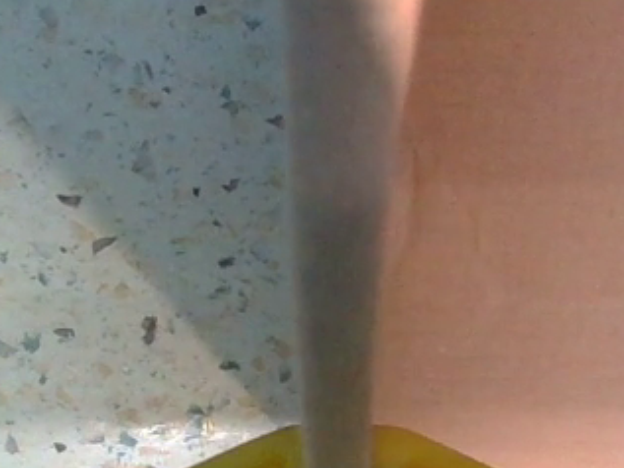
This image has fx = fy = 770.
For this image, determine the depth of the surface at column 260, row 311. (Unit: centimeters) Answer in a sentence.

I'd estimate 11.3 cm.

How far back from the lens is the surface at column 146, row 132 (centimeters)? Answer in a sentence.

I'd say 10.6 cm.

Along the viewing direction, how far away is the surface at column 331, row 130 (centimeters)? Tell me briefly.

Looks like 10.0 cm.

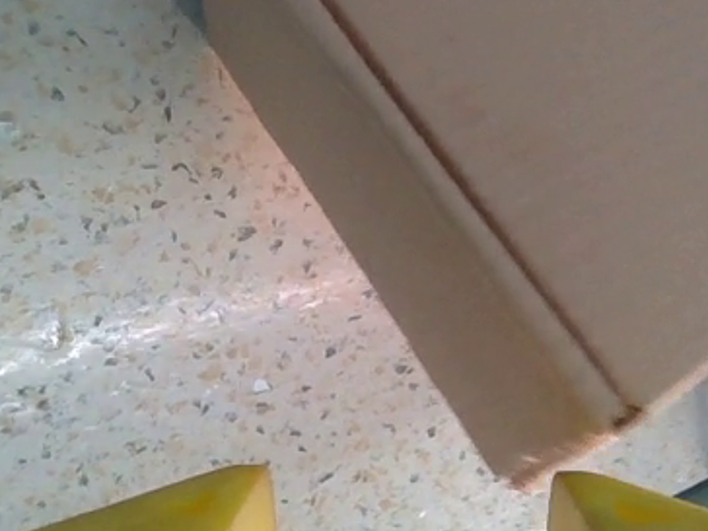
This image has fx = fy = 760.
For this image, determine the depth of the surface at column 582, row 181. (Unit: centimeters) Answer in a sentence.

I'd estimate 10.3 cm.

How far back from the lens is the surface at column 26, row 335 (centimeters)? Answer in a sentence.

I'd say 15.3 cm.

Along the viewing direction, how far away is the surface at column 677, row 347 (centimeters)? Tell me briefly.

Looks like 9.4 cm.

